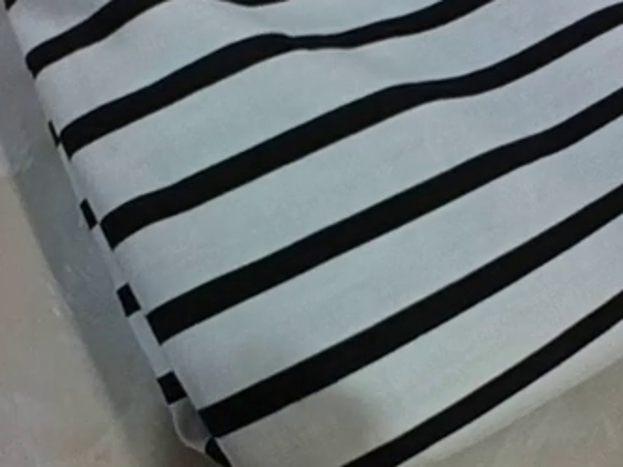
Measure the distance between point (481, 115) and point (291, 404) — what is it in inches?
2.63

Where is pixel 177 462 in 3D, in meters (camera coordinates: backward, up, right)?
(-0.119, -0.045, -0.027)

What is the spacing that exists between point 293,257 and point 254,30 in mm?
43

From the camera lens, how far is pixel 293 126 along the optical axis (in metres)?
0.11

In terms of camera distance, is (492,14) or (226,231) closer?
(226,231)

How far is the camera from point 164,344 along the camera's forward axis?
10.3 centimetres

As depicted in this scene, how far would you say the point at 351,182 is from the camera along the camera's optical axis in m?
0.11

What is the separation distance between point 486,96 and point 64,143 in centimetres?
8.3

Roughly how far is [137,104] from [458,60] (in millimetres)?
67

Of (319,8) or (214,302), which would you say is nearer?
(214,302)

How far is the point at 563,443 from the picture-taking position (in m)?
0.13

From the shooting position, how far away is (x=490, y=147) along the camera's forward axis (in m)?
0.12

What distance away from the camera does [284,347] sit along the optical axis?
102mm

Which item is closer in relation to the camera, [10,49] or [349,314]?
[349,314]

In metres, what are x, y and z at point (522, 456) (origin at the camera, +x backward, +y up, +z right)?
(-0.132, -0.050, 0.047)

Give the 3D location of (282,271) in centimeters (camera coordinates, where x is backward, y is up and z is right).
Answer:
(-10.6, -0.6, -0.5)

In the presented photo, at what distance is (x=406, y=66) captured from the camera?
12.4 centimetres

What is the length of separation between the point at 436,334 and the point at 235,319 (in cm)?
3.4

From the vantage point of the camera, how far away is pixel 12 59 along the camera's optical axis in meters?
0.13

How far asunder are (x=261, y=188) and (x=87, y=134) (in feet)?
0.11

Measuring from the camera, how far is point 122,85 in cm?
10.9
